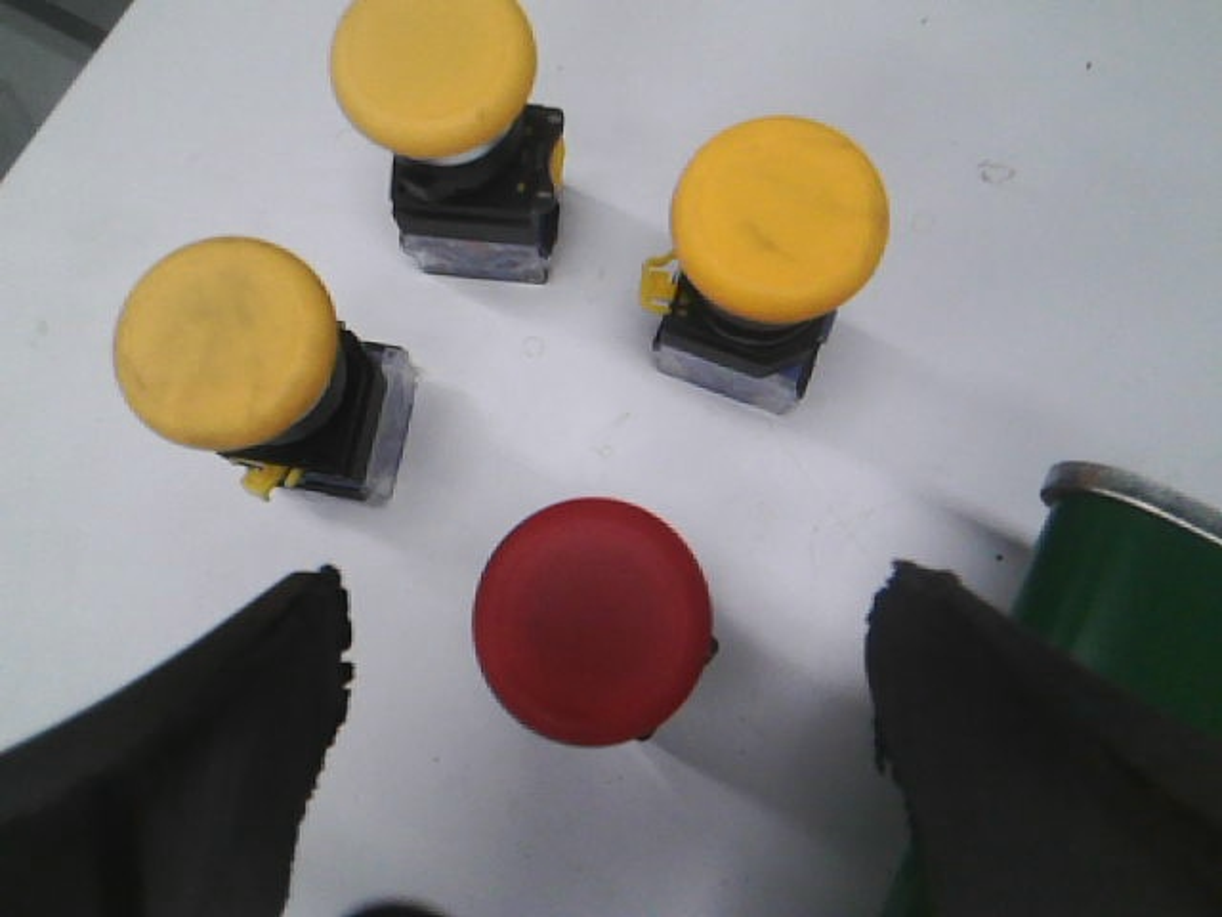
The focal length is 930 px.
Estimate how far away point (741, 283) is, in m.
0.16
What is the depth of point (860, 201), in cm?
16.4
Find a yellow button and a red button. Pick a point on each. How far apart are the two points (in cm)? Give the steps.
Yellow button: at (226, 335), depth: about 16.2 cm
Red button: at (592, 600), depth: about 14.8 cm
Difference in the image plane: about 7.6 cm
Depth difference = 16.2 - 14.8 = 1.4 cm
Straight-line distance = sqrt(difference in the image plane^2 + depth difference^2) = sqrt(7.6^2 + 1.4^2) = 7.7 cm
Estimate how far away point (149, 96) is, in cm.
26.0
